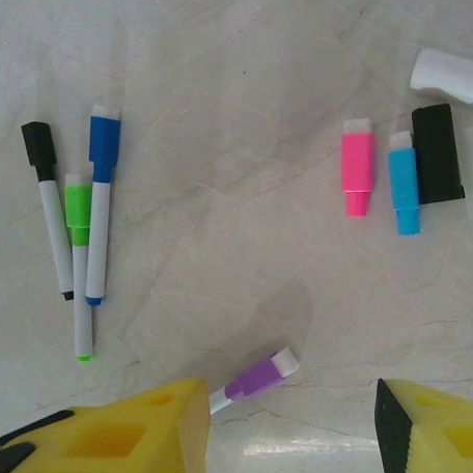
Input: Someone behind the camera has a finger on the black cap at (38, 147). Should I tell them to slide it left or right to reach the blue cap at (404, 188)?
Output: right
Input: From the camera's view, which side of the blue cap at (404, 188) should you push, left or right, to slide it toward the black cap at (38, 147)?
Output: right
